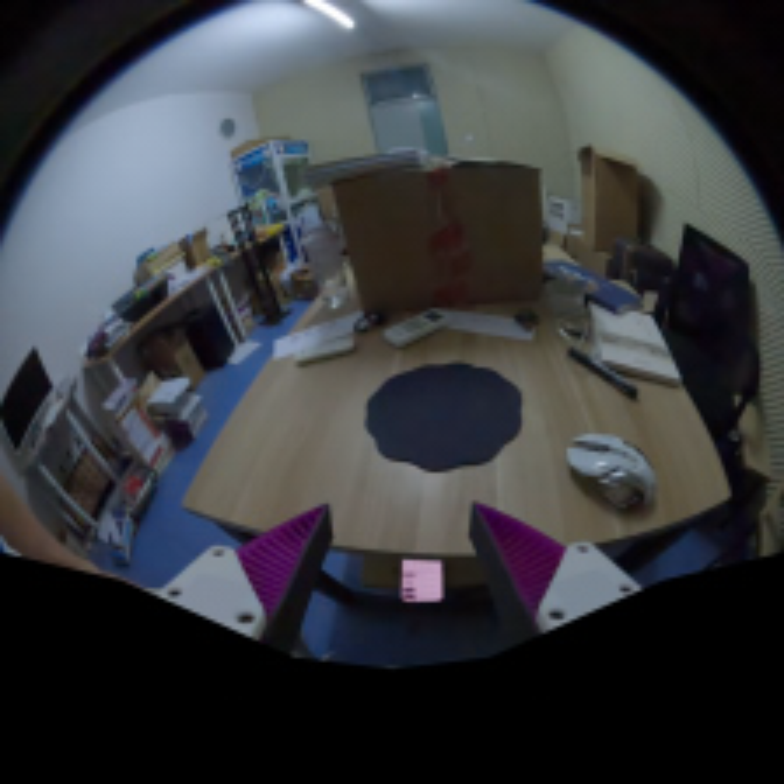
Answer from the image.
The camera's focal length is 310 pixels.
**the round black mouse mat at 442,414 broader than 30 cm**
no

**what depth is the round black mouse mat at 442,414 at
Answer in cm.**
40.9 cm

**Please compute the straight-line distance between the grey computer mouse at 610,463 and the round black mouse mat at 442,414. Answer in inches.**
9.0 in

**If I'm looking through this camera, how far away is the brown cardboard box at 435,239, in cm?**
55.1 cm

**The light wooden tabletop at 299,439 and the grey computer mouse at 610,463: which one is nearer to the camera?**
the grey computer mouse

